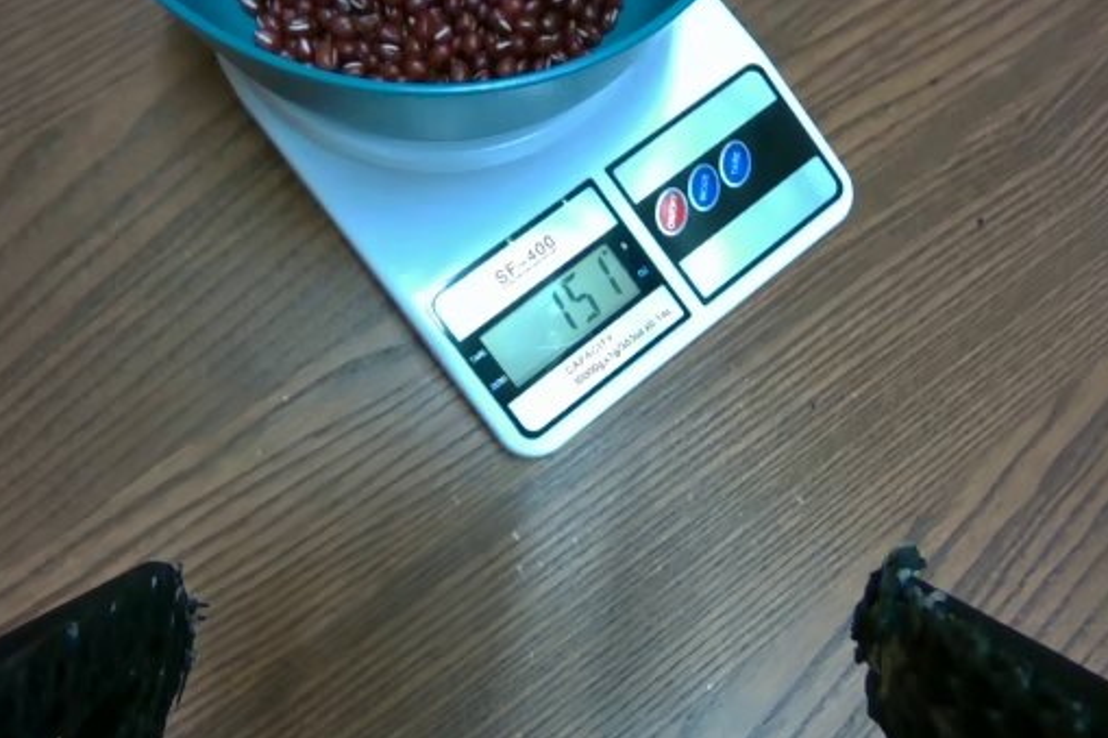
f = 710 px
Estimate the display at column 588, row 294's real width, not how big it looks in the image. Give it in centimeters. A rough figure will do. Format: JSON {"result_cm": 2}
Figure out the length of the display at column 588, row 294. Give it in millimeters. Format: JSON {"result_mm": 52}
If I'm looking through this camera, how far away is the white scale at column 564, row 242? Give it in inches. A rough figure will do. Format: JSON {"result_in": 9}
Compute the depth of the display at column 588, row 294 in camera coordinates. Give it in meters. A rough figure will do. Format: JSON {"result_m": 0.23}
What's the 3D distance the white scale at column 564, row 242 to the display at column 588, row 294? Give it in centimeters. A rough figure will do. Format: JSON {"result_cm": 2}
